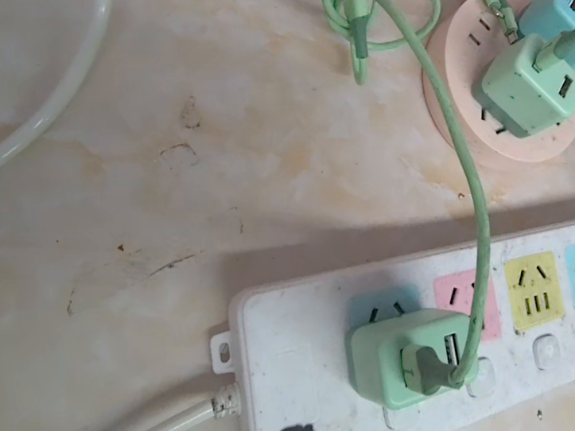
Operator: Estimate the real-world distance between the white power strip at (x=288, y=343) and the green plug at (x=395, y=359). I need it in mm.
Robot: 54mm
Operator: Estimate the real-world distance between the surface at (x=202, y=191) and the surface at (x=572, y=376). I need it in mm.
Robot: 205mm
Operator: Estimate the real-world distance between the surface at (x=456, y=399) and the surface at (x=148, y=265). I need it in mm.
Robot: 146mm
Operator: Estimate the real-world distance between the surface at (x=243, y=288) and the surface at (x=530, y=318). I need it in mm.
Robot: 141mm
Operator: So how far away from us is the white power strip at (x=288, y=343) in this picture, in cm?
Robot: 23.8cm
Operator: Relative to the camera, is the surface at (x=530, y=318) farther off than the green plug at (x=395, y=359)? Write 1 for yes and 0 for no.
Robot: 1
